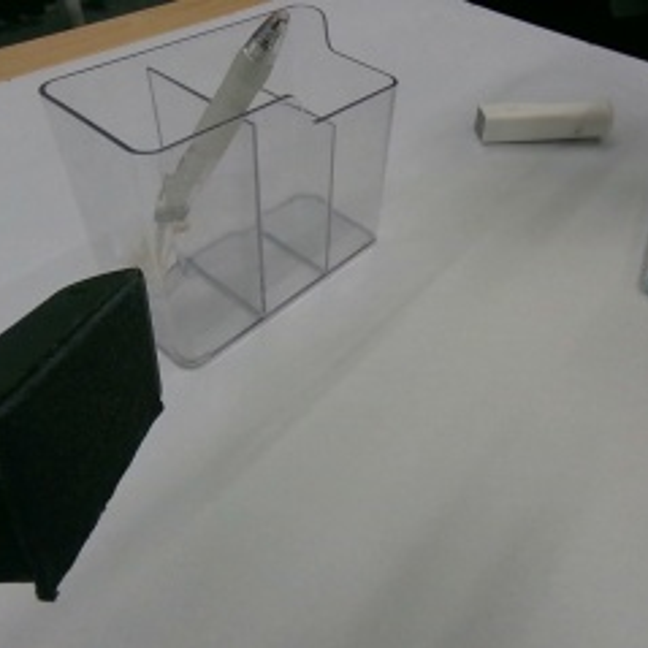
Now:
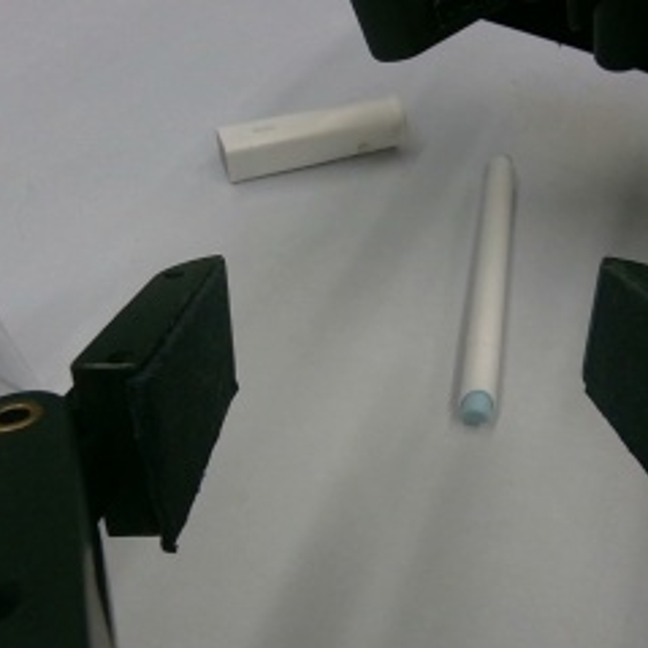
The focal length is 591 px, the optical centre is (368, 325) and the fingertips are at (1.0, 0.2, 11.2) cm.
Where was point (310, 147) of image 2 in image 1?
[541, 125]
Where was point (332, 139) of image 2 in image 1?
[558, 122]
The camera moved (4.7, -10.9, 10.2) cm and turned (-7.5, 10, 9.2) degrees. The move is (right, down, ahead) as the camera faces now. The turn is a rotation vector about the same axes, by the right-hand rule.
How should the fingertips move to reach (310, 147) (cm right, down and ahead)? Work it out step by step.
Same point in image 1: (541, 125)
Lens distortion: small
Corrected for the turn = (541, 125) rotated by (7.5, -10, -9.2) degrees = (399, 24)
Disparity in y = 24 - 147 = -123 px
Pixels from centre = 24 - 325 = -301 px
Depth = (focal length * move down - pixels from centre * move ahead) / disparity = (591 * (-10.9) - (-301) * 10.2) / (-123) = (-6441.9 - (-3070.2)) / (-123) = -3371.7 / (-123) = 27.4 cm
Right of the camera = (x - centre x) * depth / focal length = (310 - 368) * 27.4 / 591 = -2.7 cm
Down from the camera = (y - centre y) * depth / focal length = (147 - 325) * 27.4 / 591 = -8.3 cm
Offset = (right, down, depth) - fingertips = (-2.7, -8.3, 27.4) - (1.0, 0.2, 11.2) = (-3.7, -8.5, 16.2) cm
Between the fingers? no
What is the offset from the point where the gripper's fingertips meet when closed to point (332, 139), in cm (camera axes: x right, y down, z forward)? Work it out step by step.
Same point in image 1: (558, 122)
Lens distortion: small
Corrected for the turn = (558, 122) rotated by (7.5, -10, -9.2) degrees = (416, 19)
Disparity in y = 19 - 139 = -120 px
Pixels from centre = 19 - 325 = -306 px
Depth = (focal length * move down - pixels from centre * move ahead) / disparity = (591 * (-10.9) - (-306) * 10.2) / (-120) = (-6441.9 - (-3121.2)) / (-120) = -3320.7 / (-120) = 27.7 cm
Right of the camera = (x - centre x) * depth / focal length = (332 - 368) * 27.7 / 591 = -1.7 cm
Down from the camera = (y - centre y) * depth / focal length = (139 - 325) * 27.7 / 591 = -8.7 cm
Offset = (right, down, depth) - fingertips = (-1.7, -8.7, 27.7) - (1.0, 0.2, 11.2) = (-2.7, -8.9, 16.5) cm
Between the fingers? no
